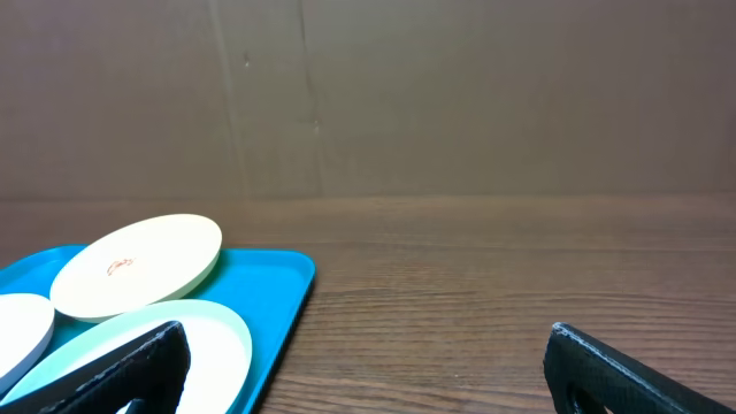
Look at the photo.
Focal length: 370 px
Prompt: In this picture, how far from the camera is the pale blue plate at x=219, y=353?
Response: Close to 33.1 centimetres.

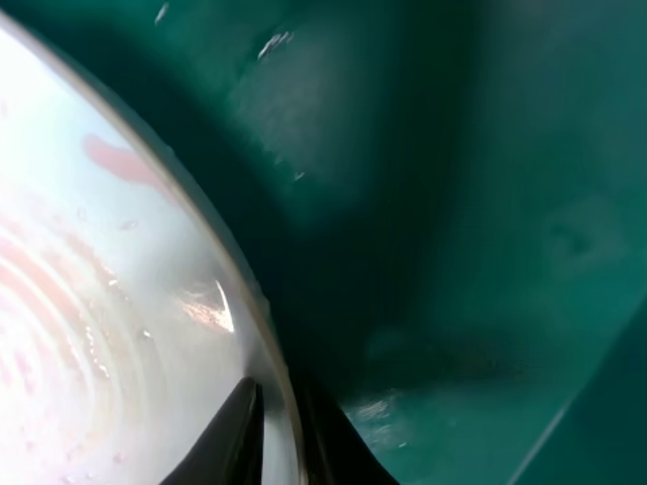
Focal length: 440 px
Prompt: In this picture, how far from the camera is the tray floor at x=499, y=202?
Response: Close to 7.6 centimetres.

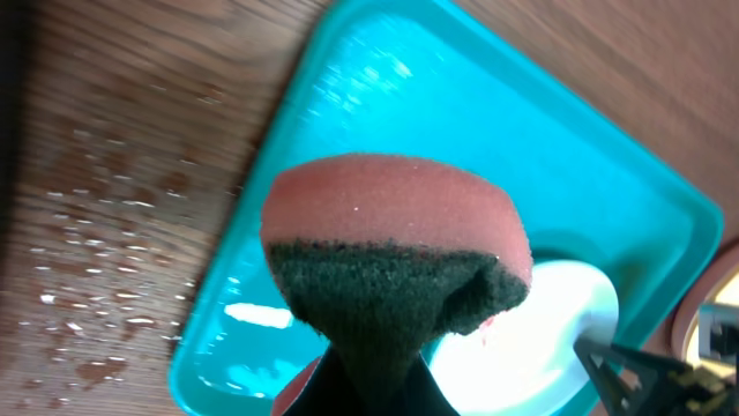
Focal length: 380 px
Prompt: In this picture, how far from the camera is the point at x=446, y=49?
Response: Close to 21.7 centimetres.

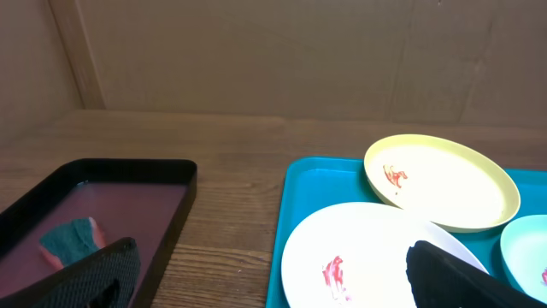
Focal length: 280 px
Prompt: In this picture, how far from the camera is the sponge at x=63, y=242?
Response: Close to 26.8 centimetres.

